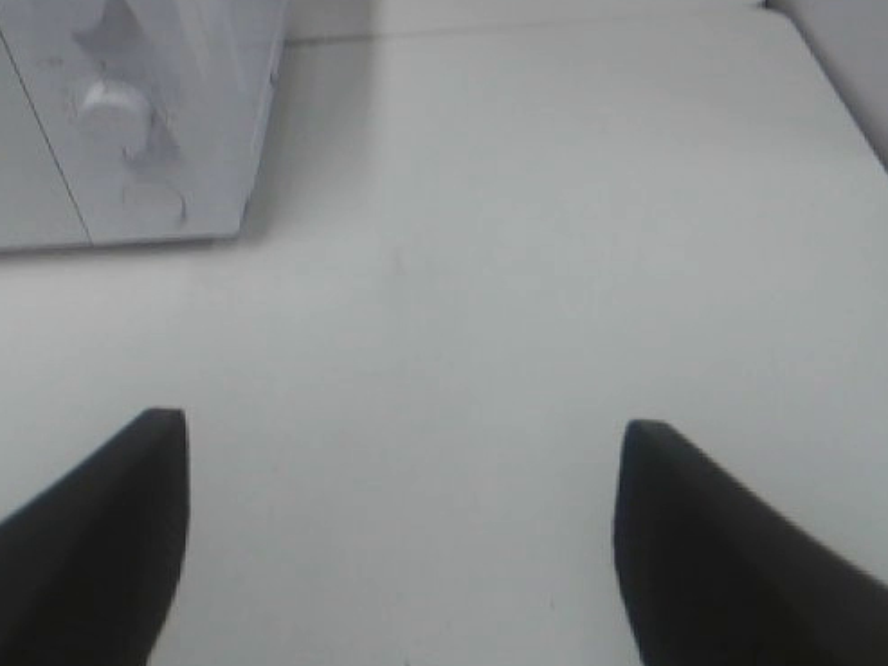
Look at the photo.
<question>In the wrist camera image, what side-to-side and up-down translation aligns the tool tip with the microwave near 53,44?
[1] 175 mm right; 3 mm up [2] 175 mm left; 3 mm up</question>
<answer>2</answer>
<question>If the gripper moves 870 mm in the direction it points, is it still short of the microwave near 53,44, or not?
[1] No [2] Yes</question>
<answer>1</answer>
